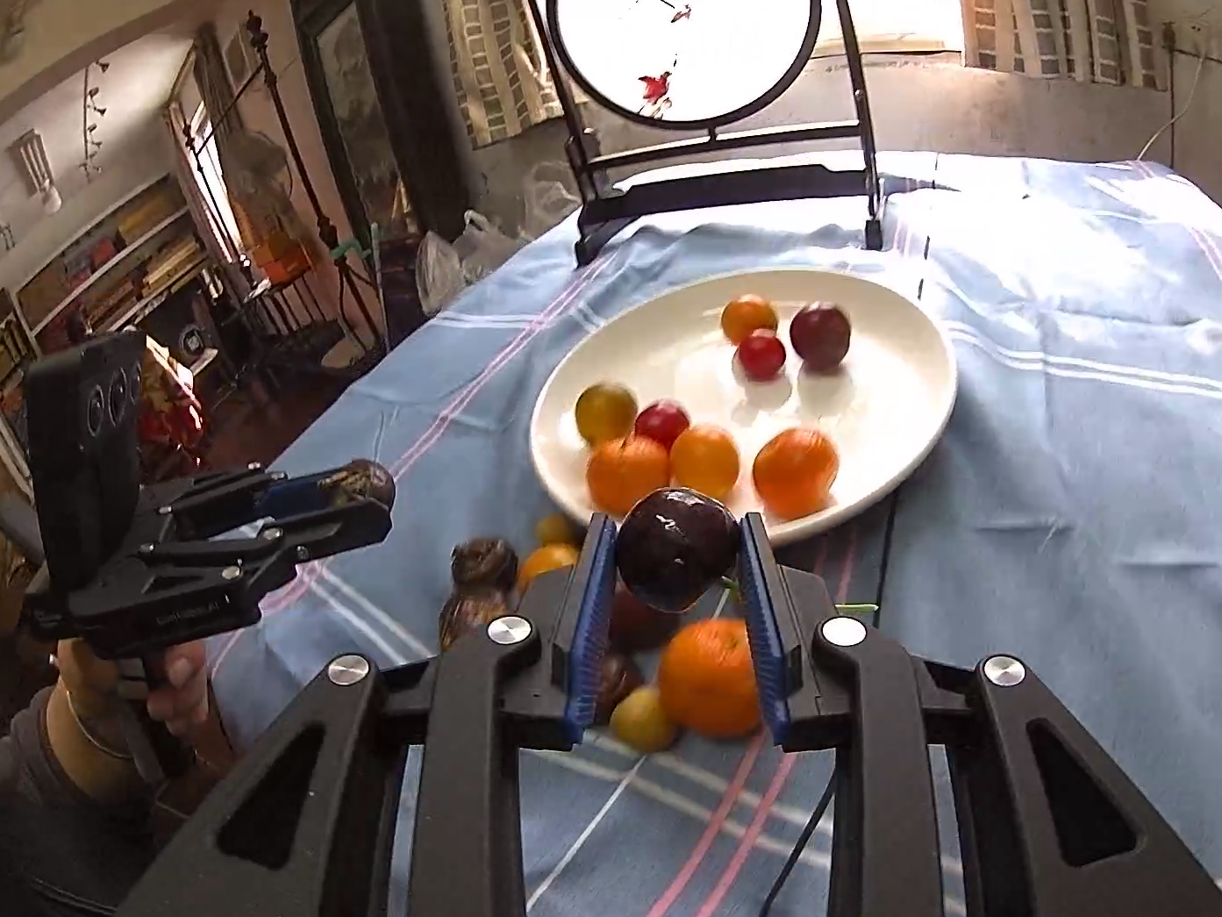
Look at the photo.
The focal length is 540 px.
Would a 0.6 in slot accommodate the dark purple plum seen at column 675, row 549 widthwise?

No

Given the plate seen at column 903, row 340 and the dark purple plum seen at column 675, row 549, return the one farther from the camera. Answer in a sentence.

I think the plate.

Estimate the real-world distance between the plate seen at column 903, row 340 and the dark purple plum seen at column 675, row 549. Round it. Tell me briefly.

Approximately 10 in.

